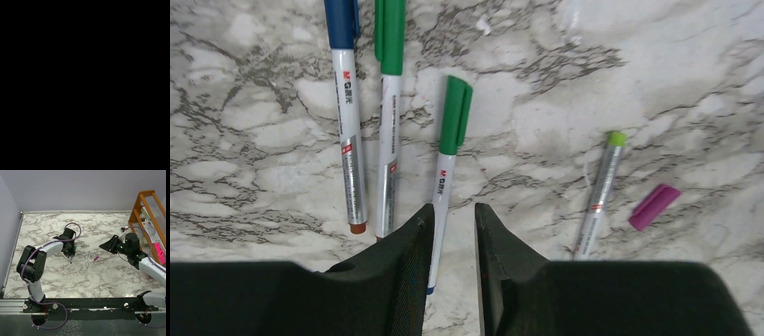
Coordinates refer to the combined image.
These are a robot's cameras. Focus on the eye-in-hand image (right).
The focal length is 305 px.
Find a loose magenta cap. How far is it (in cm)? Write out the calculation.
Position in the image: (654, 207)
Endpoints: (632, 226), (672, 187)
Apparent span = √((672 - 632)² + (226 - 187)²) = 56 px
True span ≈ 4.1 cm
Depth = focal length · true span / apparent span = 305 · 4.1 / 56 = 22.3 cm
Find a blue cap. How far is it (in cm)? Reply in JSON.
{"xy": [340, 26], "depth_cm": 13.5}
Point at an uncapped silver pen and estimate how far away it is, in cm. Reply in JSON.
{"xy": [598, 194], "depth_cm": 21.1}
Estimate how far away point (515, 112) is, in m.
0.18
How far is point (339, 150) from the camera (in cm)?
16.5
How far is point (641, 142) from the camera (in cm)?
21.0
